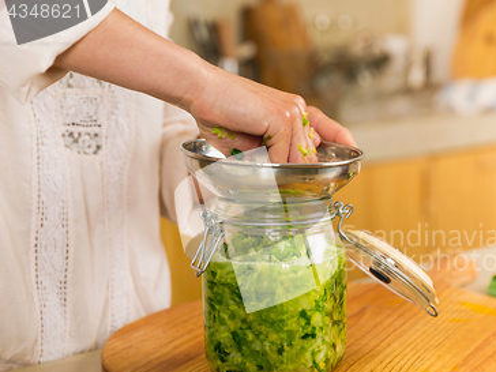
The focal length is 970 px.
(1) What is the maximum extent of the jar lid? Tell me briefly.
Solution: The actual length of the jar lid is close to 111 millimetres.
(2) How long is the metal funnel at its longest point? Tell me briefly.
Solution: The actual length of the metal funnel is close to 119 millimetres.
